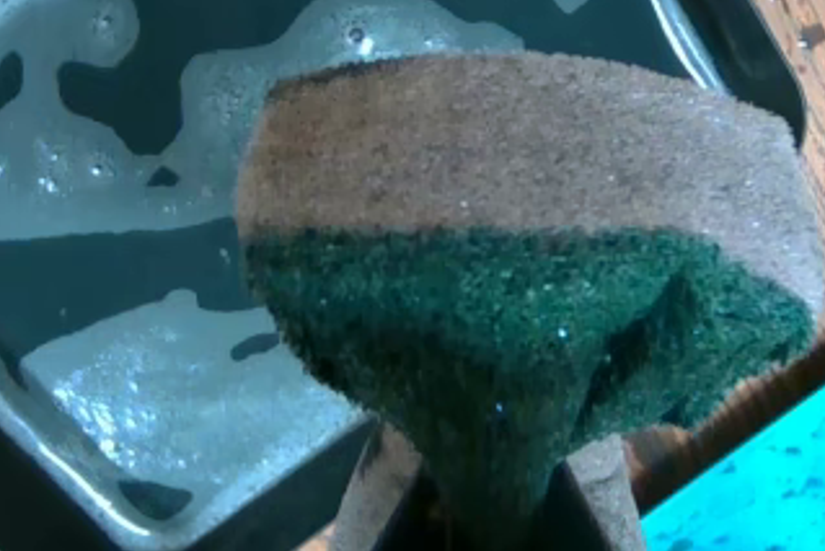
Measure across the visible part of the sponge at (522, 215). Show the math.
True size ≈ 4.5 cm
Edges: (412, 60), (669, 420)
Apparent size = √((669 - 412)² + (420 - 60)²) = 442 px
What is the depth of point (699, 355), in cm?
8.4
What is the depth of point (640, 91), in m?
0.080
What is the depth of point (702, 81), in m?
0.289
